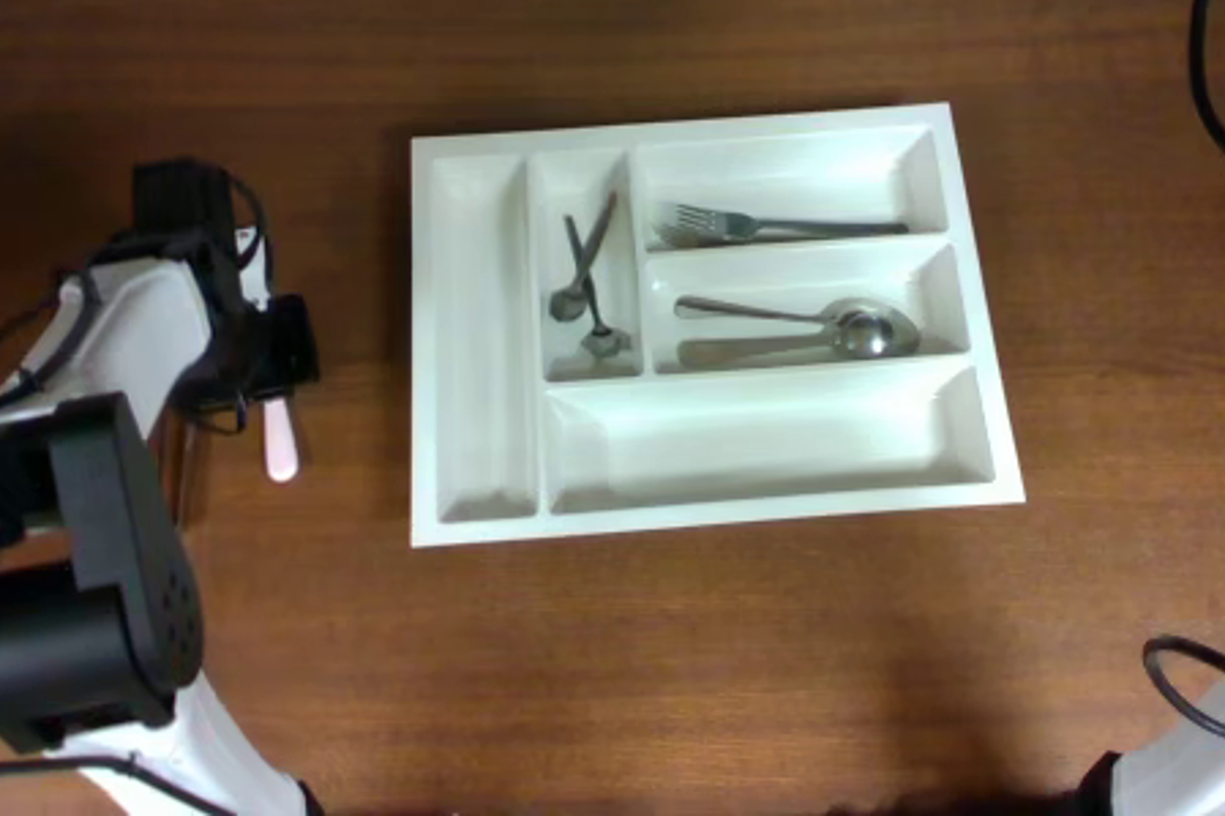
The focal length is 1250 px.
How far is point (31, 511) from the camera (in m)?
0.521
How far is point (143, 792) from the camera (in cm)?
56.1
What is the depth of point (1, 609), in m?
0.488
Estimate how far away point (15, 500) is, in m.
0.518
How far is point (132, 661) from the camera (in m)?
0.485
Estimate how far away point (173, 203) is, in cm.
75.6
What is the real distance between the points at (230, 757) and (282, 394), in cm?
31.5
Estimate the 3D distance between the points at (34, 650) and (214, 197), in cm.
36.9
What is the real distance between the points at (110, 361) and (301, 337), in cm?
30.9
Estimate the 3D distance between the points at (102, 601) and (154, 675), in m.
0.035
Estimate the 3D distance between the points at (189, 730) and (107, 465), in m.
0.142
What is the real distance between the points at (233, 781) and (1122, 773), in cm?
46.8
